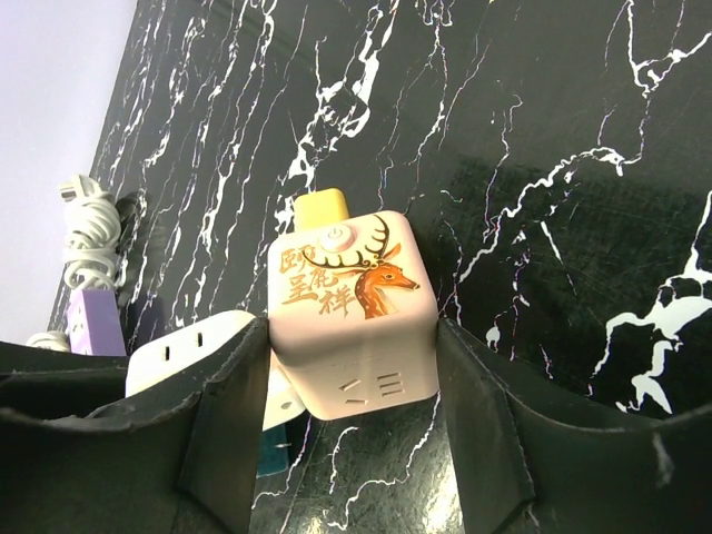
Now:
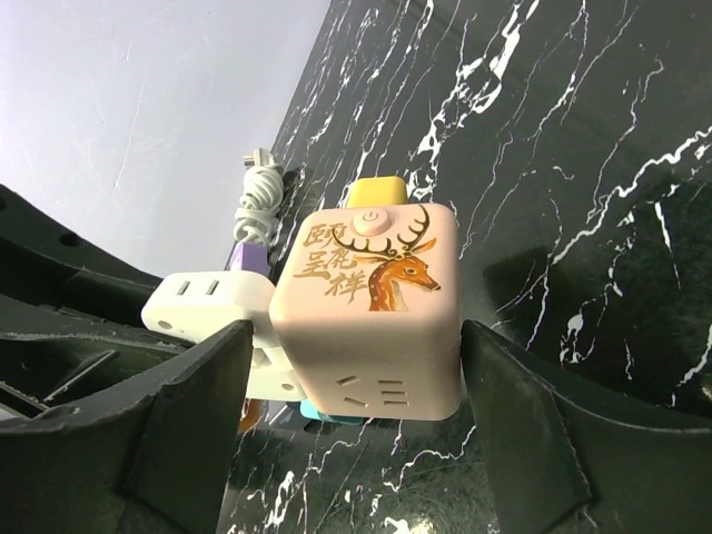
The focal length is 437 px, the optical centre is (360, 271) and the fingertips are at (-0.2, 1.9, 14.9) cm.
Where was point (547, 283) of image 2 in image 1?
[458, 300]
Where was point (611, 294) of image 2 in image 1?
[519, 305]
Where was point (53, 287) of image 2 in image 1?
out of view
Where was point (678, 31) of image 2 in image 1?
[526, 72]
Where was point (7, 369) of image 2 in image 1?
out of view
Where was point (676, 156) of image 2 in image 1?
[550, 180]
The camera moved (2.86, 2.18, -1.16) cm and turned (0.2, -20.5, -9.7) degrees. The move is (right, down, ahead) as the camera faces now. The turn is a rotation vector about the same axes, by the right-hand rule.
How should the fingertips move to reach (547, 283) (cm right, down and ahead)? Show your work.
In image 1: (458, 300)
Lens distortion: small
Corrected for the turn = (458, 300) rotated by (-0.2, 20.5, 9.7) degrees = (636, 340)
Shift in x = 636 - 547 = 89 px
Pixels from centre = 636 - 360 = 276 px
Depth = (focal length · move right - pixels from centre · move ahead) / shift = (437 · 2.86 - 276 · (-1.16)) / 89 = (1249.82 - (-320.16)) / 89 = 1569.98 / 89 = 17.6 cm
Right of the camera = (x - centre x) · depth / focal length = (547 - 360) · 17.6 / 437 = 7.5 cm
Down from the camera = (y - centre y) · depth / focal length = (283 - 271) · 17.6 / 437 = 0.5 cm
From the fingertips = (right, down, depth) - fingertips = (7.5, 0.5, 17.6) - (-0.2, 1.9, 14.9) = (7.7, -1.4, 2.7) cm
Between the fingers? no
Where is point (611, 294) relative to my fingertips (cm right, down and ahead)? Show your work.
In image 1: (519, 305)
Lens distortion: small
Corrected for the turn = (519, 305) rotated by (-0.2, 20.5, 9.7) degrees = (721, 362)
Shift in x = 721 - 611 = 110 px
Pixels from centre = 721 - 360 = 361 px
Depth = (focal length · move right - pixels from centre · move ahead) / shift = (437 · 2.86 - 361 · (-1.16)) / 110 = (1249.82 - (-418.76)) / 110 = 1668.58 / 110 = 15.2 cm
Right of the camera = (x - centre x) · depth / focal length = (611 - 360) · 15.2 / 437 = 8.7 cm
Down from the camera = (y - centre y) · depth / focal length = (294 - 271) · 15.2 / 437 = 0.8 cm
From the fingertips = (right, down, depth) - fingertips = (8.7, 0.8, 15.2) - (-0.2, 1.9, 14.9) = (8.9, -1.1, 0.3) cm
Between the fingers? no
